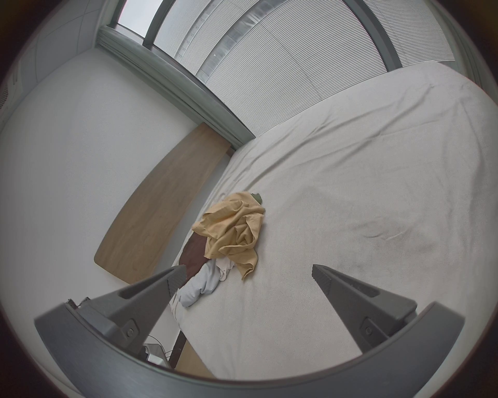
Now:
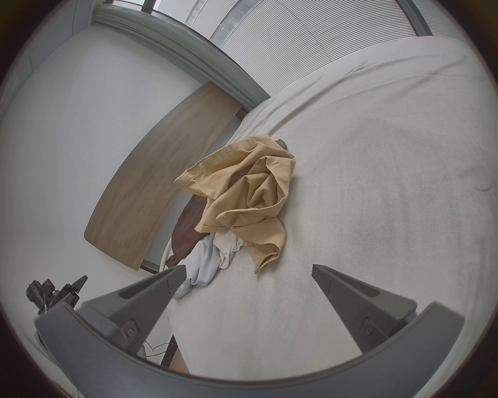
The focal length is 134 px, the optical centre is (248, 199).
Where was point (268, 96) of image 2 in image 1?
[254, 137]
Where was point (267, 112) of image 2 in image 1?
[251, 157]
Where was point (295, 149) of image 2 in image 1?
[266, 203]
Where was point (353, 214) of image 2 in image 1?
[289, 248]
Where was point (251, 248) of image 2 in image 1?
[239, 266]
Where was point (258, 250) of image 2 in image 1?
[243, 267]
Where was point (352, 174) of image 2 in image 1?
[292, 225]
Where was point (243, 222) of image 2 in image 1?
[234, 252]
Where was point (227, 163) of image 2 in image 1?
[224, 217]
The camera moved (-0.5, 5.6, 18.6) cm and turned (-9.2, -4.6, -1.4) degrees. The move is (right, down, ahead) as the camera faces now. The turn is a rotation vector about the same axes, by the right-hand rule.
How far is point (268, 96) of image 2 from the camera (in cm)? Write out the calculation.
In image 1: (254, 137)
Lens distortion: too large to triangulate
Depth by eye ~ 93.0 cm
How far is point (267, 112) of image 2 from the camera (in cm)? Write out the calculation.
In image 1: (251, 157)
Lens distortion: too large to triangulate
Depth by eye ~ 66.8 cm
